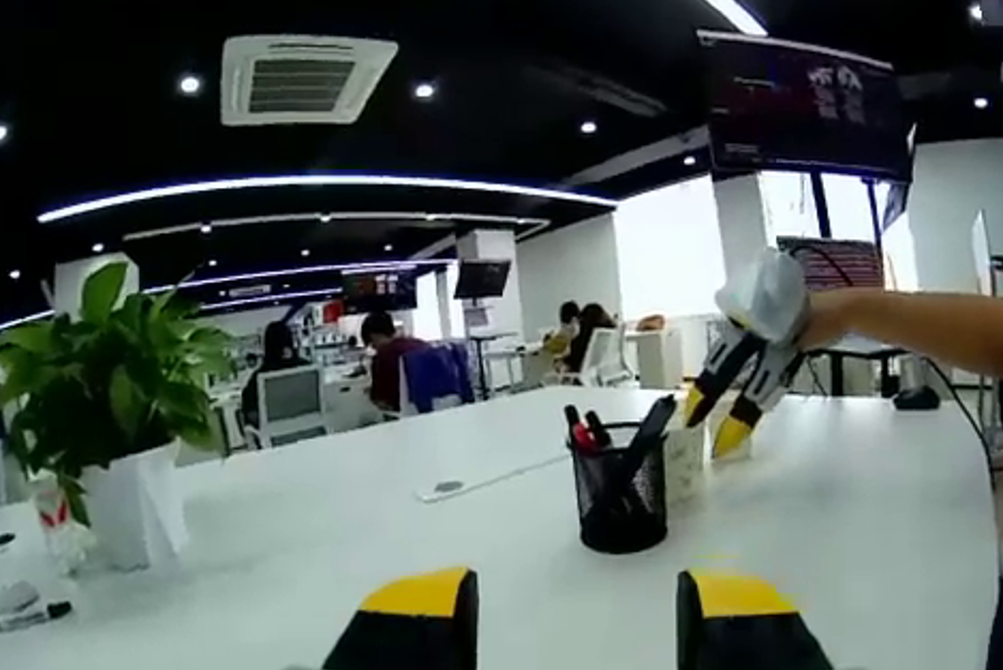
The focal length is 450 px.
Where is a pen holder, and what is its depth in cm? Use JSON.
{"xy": [619, 510], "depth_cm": 36.3}
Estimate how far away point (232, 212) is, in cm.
385.1
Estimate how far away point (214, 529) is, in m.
0.427
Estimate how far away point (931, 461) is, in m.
0.420
